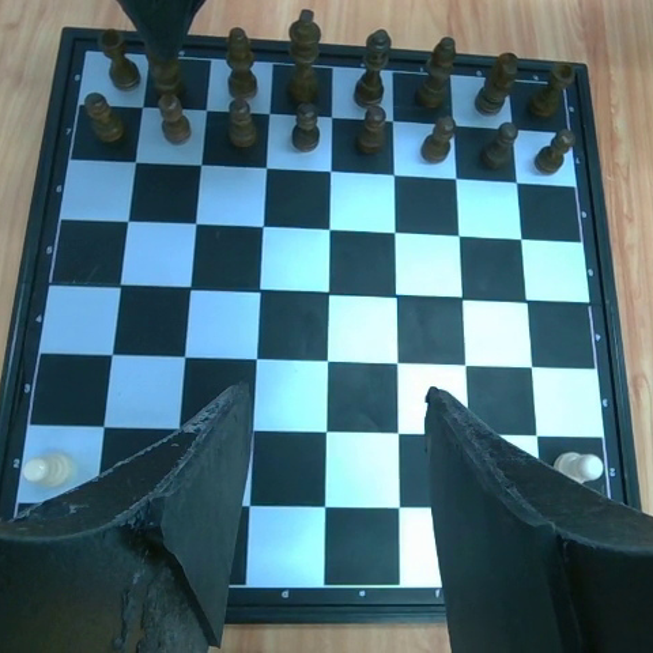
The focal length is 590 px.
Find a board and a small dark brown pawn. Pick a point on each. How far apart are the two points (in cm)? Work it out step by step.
Board: pixel (339, 278), depth ~ 31.1 cm
Small dark brown pawn: pixel (106, 123), depth ~ 31.3 cm
Offset in the image plane ~ 15.0 cm
Depth offset = 31.3 - 31.1 = 0.2 cm
Distance = sqrt(offset in the image plane**2 + depth offset**2) = sqrt(15.0**2 + 0.2**2) = 15.0 cm
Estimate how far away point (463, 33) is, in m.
0.39
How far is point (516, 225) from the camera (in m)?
0.33
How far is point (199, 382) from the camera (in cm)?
29.0
